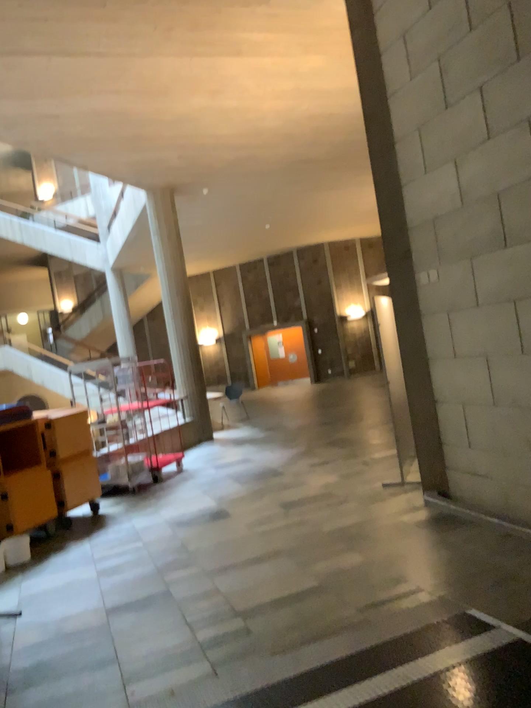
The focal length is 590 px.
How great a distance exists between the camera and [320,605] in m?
3.62

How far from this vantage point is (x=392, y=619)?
329 centimetres

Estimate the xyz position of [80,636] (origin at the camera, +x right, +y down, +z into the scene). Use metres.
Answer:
(-1.18, 1.79, 3.75)

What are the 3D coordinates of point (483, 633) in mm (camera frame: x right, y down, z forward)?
(1087, 1407, 2971)

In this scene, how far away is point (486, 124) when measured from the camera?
4.23 meters

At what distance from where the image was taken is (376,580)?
12.6ft

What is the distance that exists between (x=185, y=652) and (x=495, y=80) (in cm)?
417

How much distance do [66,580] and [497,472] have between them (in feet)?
11.5

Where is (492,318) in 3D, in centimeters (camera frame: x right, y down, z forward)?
(171, -26, 449)

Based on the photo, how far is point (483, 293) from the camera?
14.9 ft

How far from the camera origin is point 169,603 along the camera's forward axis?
159 inches

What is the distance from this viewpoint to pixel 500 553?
395 centimetres

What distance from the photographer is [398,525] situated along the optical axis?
4801mm

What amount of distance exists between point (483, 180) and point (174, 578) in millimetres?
3747

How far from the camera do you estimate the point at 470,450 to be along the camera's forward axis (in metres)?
4.89
